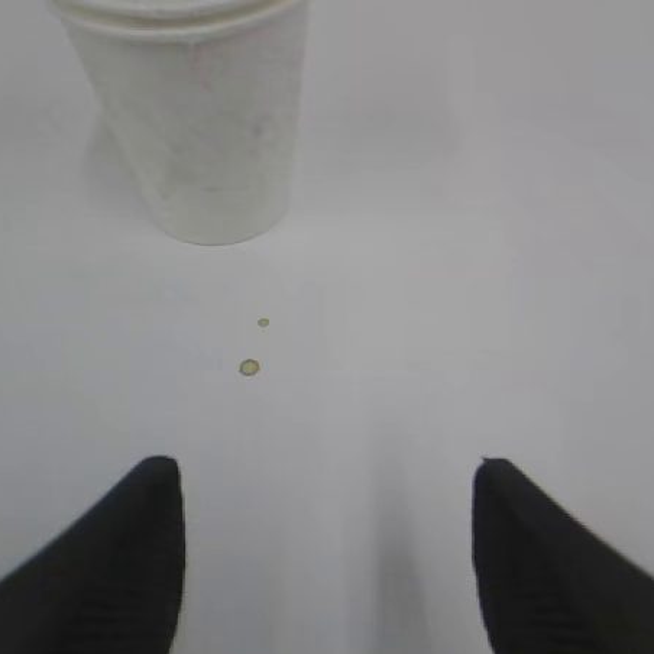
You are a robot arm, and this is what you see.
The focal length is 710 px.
Q1. Relative to my fingertips, how far to the side is the cup at <200, 116>?
A1. Left: 3.6 cm

Q2. camera to the cup at <200, 116> distance pls
A2. 20.2 cm

Q3. What's the gripper-frame vertical offset between the gripper's line and the cup at <200, 116>?
A3. Up: 5.5 cm

